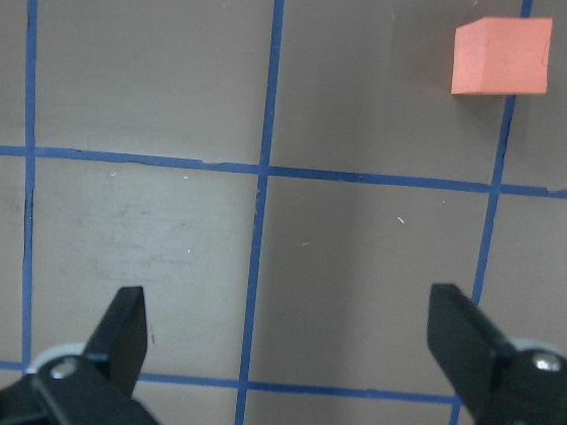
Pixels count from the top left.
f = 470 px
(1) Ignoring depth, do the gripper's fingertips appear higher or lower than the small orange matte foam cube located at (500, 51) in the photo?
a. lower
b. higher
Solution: a. lower
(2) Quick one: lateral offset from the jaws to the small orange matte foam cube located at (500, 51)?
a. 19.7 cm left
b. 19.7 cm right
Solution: b. 19.7 cm right
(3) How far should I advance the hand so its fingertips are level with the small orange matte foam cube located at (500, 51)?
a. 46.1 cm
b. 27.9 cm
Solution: b. 27.9 cm
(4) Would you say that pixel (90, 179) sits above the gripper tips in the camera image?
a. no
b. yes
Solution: b. yes
